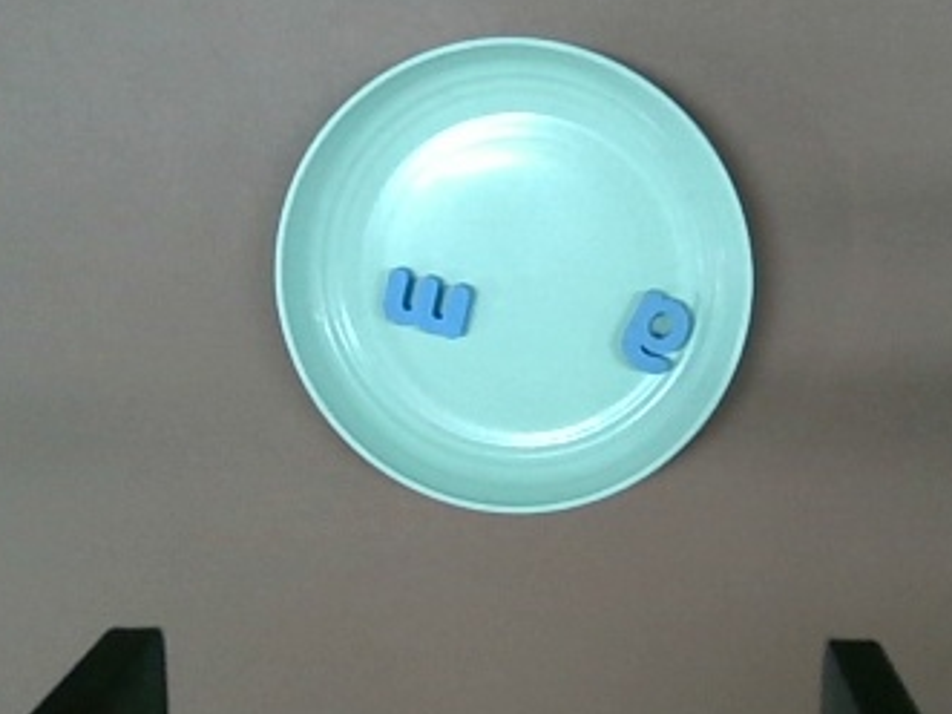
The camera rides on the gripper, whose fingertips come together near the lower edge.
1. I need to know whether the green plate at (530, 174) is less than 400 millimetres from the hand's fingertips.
Yes.
